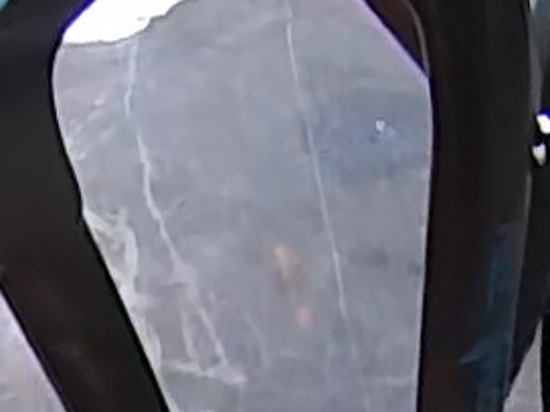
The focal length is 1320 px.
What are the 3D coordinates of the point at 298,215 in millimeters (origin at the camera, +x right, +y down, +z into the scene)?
(19, 7, 1088)

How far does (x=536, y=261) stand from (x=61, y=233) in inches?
8.62

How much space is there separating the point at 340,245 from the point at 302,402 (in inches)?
6.35

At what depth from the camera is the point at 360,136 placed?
1136 mm

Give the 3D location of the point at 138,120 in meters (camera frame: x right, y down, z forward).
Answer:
(-0.129, -0.082, 1.267)

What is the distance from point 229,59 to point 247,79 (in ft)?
0.144

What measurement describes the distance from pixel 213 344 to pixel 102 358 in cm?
54.4

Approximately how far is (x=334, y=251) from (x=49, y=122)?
26.89 inches

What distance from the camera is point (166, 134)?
4.067 feet

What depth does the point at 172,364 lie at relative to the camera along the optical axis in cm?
97.6

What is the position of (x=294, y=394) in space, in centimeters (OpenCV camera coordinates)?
(1.4, 13.2, 93.9)

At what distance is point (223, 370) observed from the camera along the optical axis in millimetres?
970

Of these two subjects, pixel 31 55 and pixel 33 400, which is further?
pixel 33 400

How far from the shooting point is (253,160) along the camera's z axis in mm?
1149

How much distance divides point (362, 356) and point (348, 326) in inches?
1.40

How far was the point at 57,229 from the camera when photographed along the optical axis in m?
0.403

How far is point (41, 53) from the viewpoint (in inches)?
13.66

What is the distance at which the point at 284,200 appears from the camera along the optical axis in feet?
3.625

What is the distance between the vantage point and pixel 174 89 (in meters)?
1.264
